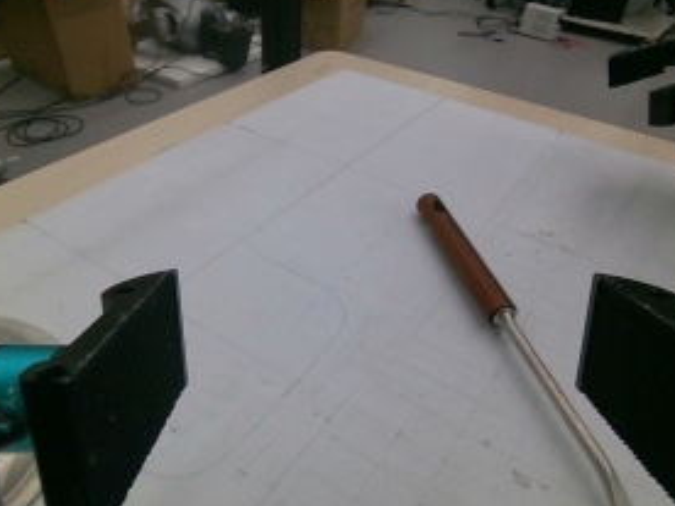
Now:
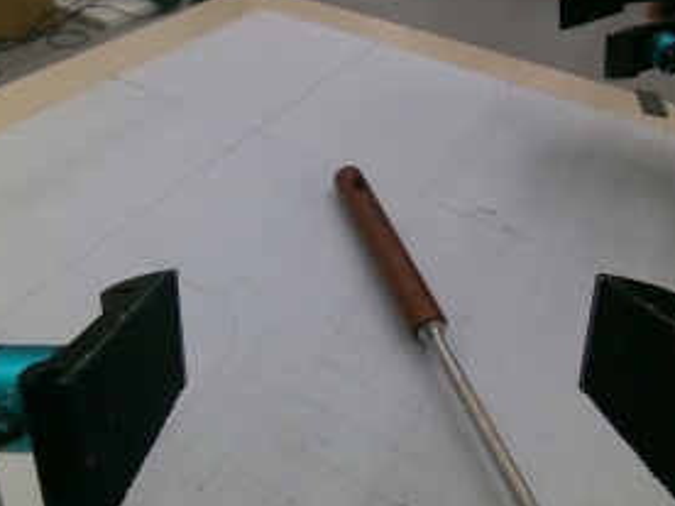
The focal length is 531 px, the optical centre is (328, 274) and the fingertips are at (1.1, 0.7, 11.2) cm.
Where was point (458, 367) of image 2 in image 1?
[527, 343]
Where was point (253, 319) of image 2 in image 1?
[358, 305]
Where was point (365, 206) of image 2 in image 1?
[444, 223]
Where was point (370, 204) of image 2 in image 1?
[448, 221]
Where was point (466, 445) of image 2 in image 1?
[535, 403]
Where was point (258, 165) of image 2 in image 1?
[351, 192]
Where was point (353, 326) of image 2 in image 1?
[439, 313]
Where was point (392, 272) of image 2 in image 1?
[469, 273]
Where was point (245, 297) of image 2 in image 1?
[351, 289]
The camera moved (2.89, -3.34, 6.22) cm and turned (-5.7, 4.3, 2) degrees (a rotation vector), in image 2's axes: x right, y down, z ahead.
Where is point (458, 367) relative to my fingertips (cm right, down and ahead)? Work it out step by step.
Same point in image 1: (527, 343)
Lens distortion: small
Corrected for the turn = (527, 343) rotated by (5.7, -4.3, -2) degrees = (483, 283)
Disparity in y = 283 - 367 = -84 px
Pixels from centre = 283 - 274 = 9 px
Depth = (focal length × move down - pixels from centre × move ahead) / disparity = (531 × (-3.34) - 9 × 6.22) / (-84) = (-1773.54 - 55.98) / (-84) = -1829.52 / (-84) = 21.8 cm
Right of the camera = (x - centre x) × depth / focal length = (458 - 328) × 21.8 / 531 = 5.3 cm
Down from the camera = (y - centre y) × depth / focal length = (367 - 274) × 21.8 / 531 = 3.8 cm
Offset = (right, down, depth) - fingertips = (5.3, 3.8, 21.8) - (1.1, 0.7, 11.2) = (4.2, 3.1, 10.6) cm
Between the fingers? no
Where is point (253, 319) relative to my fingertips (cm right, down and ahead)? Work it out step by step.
Same point in image 1: (358, 305)
Lens distortion: small
Corrected for the turn = (358, 305) rotated by (5.7, -4.3, -2) degrees = (318, 252)
Disparity in y = 252 - 319 = -67 px
Pixels from centre = 252 - 274 = -22 px
Depth = (focal length × move down - pixels from centre × move ahead) / disparity = (531 × (-3.34) - (-22) × 6.22) / (-67) = (-1773.54 - (-136.84)) / (-67) = -1636.7 / (-67) = 24.4 cm
Right of the camera = (x - centre x) × depth / focal length = (253 - 328) × 24.4 / 531 = -3.4 cm
Down from the camera = (y - centre y) × depth / focal length = (319 - 274) × 24.4 / 531 = 2.1 cm
Offset = (right, down, depth) - fingertips = (-3.4, 2.1, 24.4) - (1.1, 0.7, 11.2) = (-4.5, 1.4, 13.2) cm
Between the fingers? no
